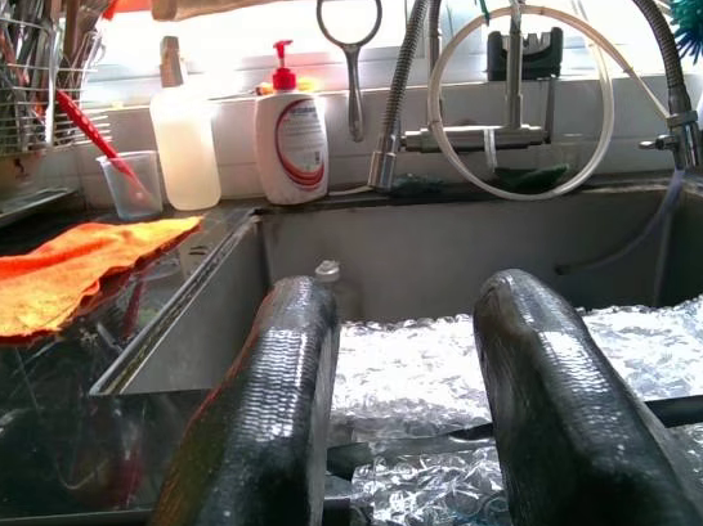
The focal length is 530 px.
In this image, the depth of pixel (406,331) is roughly 0.232 m.
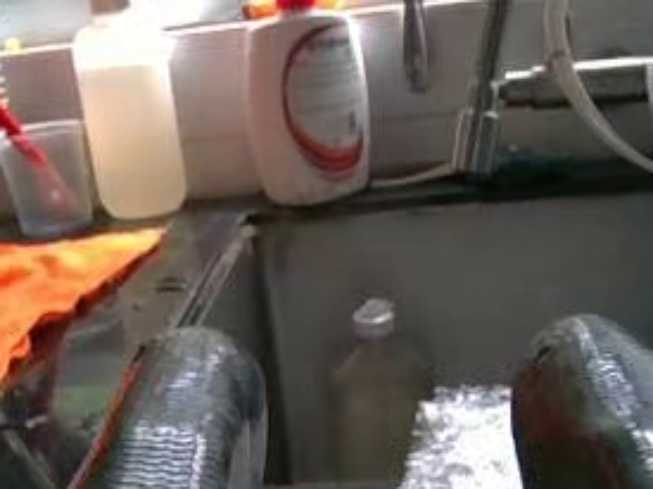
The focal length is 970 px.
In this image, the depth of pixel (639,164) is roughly 0.641 m.
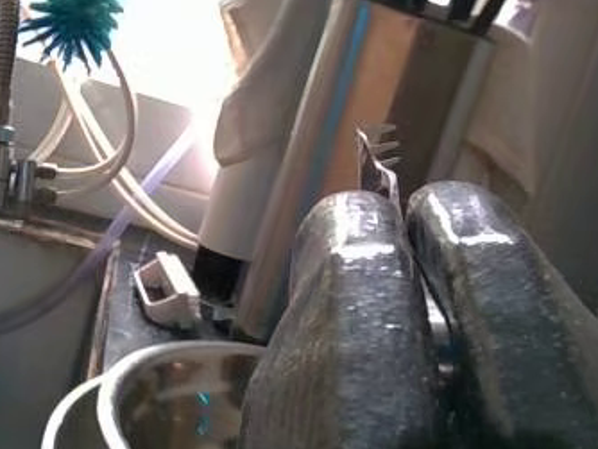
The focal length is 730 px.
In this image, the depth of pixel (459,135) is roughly 0.444 m.
